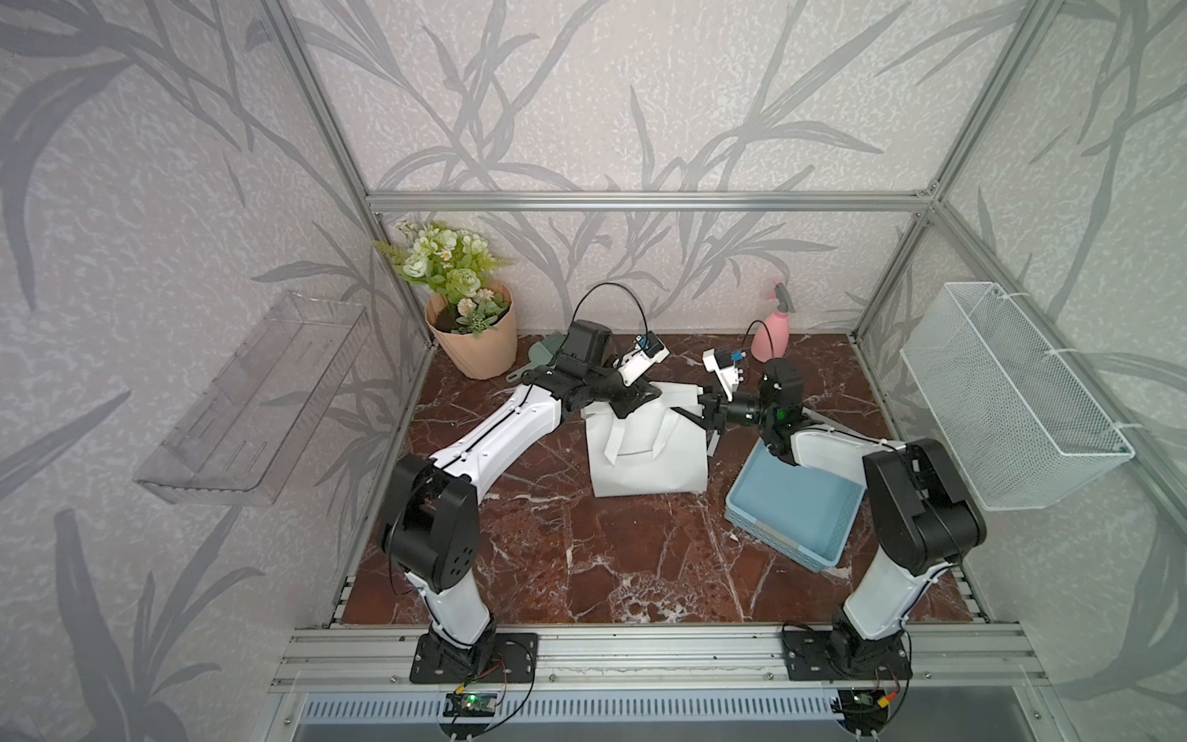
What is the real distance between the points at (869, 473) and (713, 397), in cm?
30.6
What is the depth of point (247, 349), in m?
0.684
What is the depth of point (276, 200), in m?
0.743
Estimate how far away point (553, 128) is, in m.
0.874
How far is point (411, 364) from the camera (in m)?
1.208
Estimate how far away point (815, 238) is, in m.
1.068
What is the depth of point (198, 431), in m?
0.608
